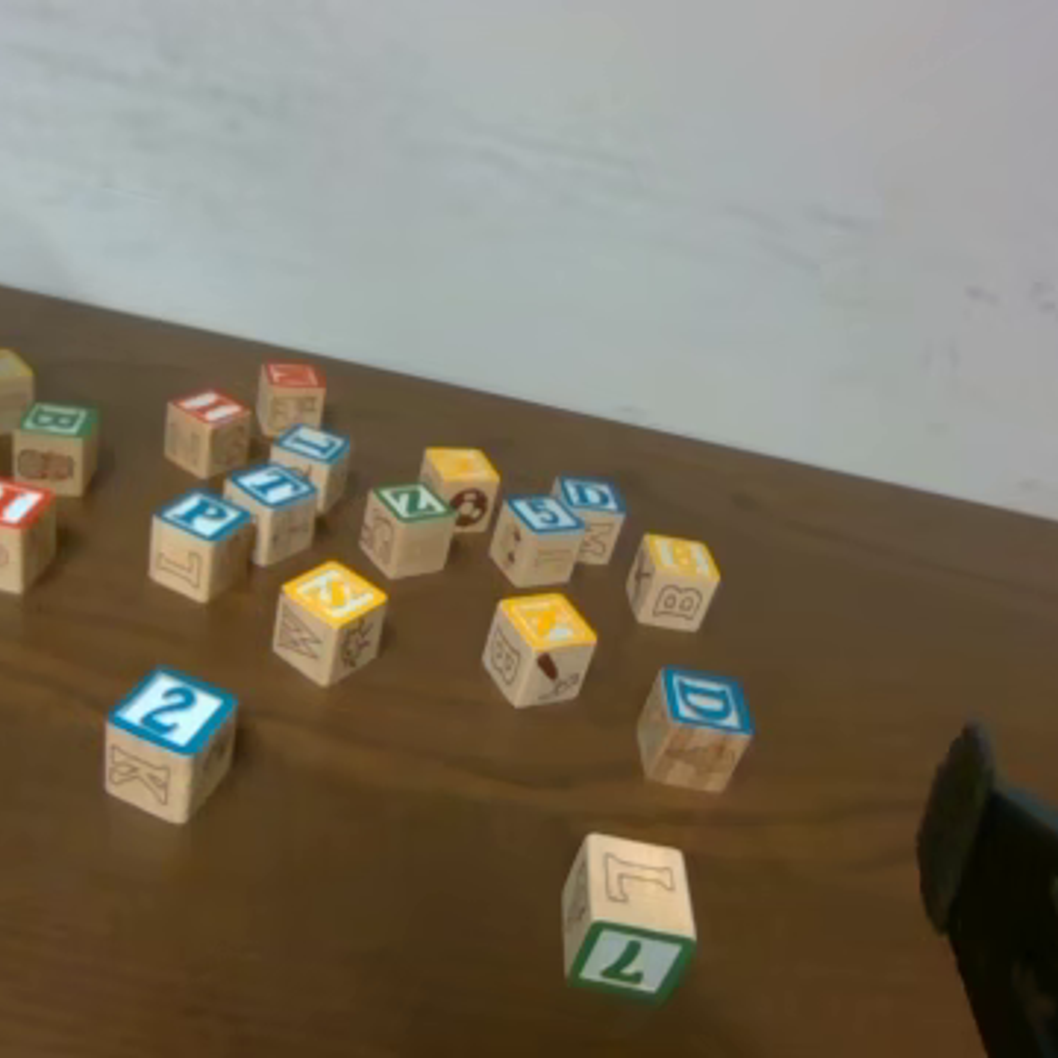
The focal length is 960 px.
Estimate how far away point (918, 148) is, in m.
0.528
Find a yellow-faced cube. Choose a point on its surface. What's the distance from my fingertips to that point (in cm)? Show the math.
Where the fingertips would meet: pixel (432, 875), depth: about 9.5 cm
Yellow-faced cube: pixel (330, 618), depth: about 34.3 cm
Forward = object depth - fingertip depth = 34.3 - 9.5 = 24.8 cm
Right of the fingertips: about -3.7 cm
Down from the fingertips: about -0.1 cm
Total distance = sqrt(forward^2 + right^2 + down^2) = sqrt(24.8^2 + (-3.7)^2 + (-0.1)^2) = 25.1 cm
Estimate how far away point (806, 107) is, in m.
0.523
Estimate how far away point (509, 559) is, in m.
0.439
